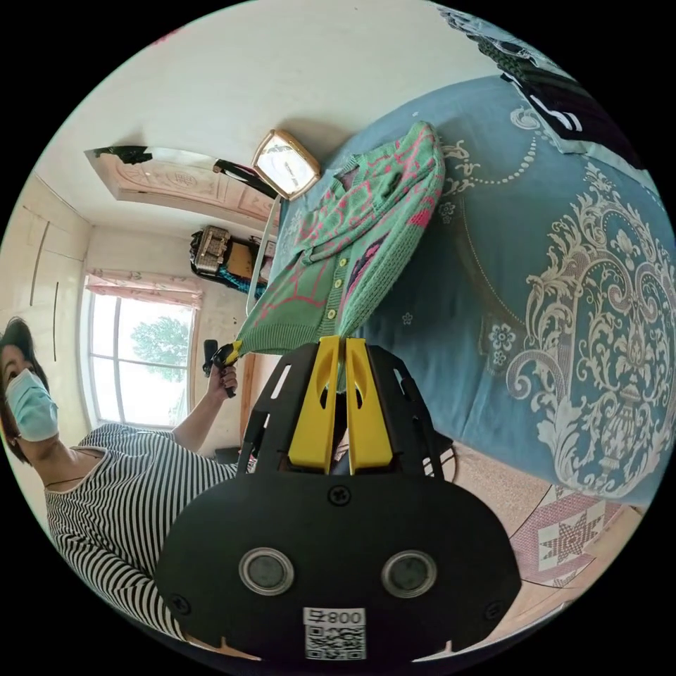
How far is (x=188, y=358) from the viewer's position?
309.9cm

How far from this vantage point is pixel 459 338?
0.315 metres

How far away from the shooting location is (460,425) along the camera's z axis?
28.5cm

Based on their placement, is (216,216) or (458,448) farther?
(216,216)

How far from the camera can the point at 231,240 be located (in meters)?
2.402

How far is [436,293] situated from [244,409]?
4.446 m

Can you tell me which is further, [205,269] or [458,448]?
[205,269]

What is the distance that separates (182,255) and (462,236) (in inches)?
156.87

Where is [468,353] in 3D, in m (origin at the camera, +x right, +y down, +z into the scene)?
(0.221, 0.016, 0.298)

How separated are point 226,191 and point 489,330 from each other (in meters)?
2.426

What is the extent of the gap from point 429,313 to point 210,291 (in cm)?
377.5

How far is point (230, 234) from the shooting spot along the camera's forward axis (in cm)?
234.6

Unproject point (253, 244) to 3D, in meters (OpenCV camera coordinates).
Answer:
(-1.327, -1.510, 2.617)

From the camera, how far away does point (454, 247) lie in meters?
0.328

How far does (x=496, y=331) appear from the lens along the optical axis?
0.263 m

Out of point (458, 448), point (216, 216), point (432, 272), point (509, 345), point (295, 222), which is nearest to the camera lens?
point (509, 345)

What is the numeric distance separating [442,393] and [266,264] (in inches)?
112.02

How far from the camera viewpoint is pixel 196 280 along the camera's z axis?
111.49 inches

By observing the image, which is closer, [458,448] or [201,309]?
[458,448]

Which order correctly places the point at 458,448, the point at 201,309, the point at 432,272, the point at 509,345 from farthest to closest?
the point at 201,309
the point at 458,448
the point at 432,272
the point at 509,345

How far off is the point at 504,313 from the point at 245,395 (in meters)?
4.410

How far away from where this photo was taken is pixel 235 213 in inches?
77.36

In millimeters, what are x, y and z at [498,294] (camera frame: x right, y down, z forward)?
(267, -83, 262)
